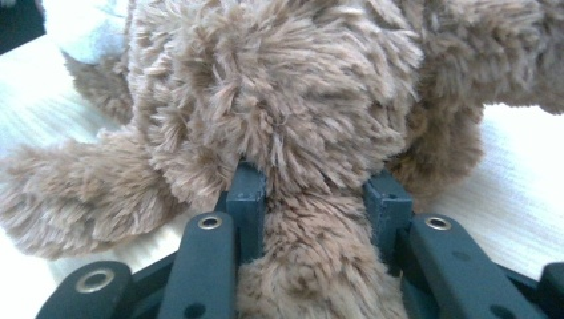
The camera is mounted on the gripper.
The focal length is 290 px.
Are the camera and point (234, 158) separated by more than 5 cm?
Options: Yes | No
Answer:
Yes
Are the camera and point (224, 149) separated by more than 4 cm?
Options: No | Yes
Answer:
Yes
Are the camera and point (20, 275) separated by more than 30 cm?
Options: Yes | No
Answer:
No
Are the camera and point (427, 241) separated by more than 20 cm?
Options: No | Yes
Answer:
No
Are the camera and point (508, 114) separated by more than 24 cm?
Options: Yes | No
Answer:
No
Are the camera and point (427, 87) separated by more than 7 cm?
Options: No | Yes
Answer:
Yes
